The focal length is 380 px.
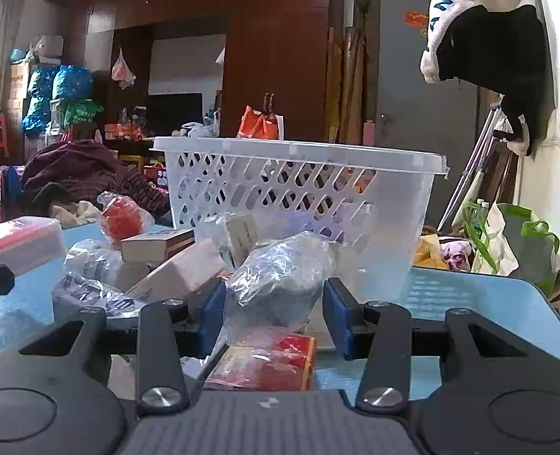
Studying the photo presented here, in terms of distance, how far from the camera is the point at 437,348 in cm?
8.7

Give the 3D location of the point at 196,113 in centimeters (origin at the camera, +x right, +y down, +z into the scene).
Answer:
(-71.3, -95.7, 303.4)

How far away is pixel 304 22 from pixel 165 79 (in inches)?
60.89

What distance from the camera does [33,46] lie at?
2863 mm

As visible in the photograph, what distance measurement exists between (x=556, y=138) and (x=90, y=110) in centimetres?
329.7

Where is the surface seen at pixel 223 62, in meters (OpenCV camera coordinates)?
(-0.437, -1.264, 2.676)

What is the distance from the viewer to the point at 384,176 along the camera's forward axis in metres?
0.270

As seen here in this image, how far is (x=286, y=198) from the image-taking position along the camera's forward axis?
12.30 inches

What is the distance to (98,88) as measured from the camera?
9.945ft

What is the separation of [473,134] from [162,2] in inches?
107.20

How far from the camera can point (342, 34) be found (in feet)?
8.535

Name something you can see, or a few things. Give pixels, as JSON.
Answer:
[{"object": "crinkled bag", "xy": [279, 282]}]

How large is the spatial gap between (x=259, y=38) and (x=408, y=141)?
1330 millimetres

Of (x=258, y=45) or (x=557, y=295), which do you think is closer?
(x=557, y=295)

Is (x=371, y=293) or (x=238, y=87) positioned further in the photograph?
(x=238, y=87)

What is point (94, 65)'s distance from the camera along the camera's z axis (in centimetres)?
300.0

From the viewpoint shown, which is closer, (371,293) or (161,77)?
(371,293)

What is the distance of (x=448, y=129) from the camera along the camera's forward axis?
2.512m
